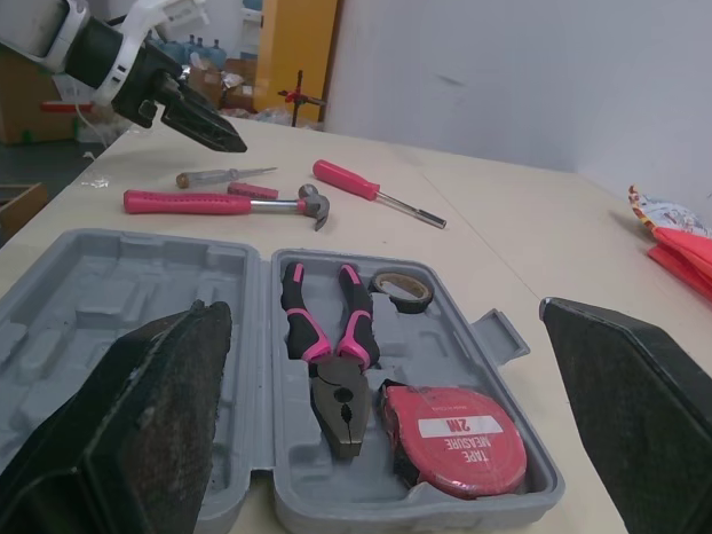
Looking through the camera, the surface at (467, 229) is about 20.4 inches away.
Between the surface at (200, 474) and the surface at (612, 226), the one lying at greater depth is the surface at (612, 226).
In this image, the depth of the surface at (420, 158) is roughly 30.7 inches.
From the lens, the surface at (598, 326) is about 3.1 inches away.
